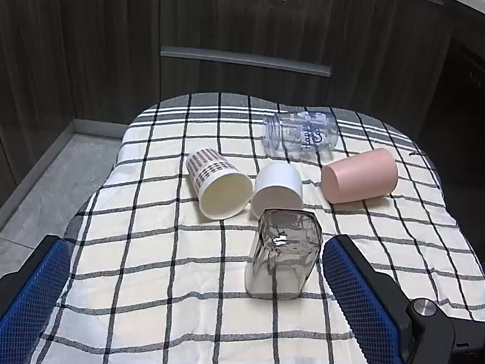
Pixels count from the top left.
Prompt: Of the two ends of the x-interval covering the pink cup at 364,176 and the paper cup at 222,188, which, left or right, is set by the paper cup at 222,188?
Response: left

Prompt: Shifting the pink cup at 364,176 which way, right or left in the camera view, would widen the horizontal gap between it and the paper cup at 222,188?
Response: right

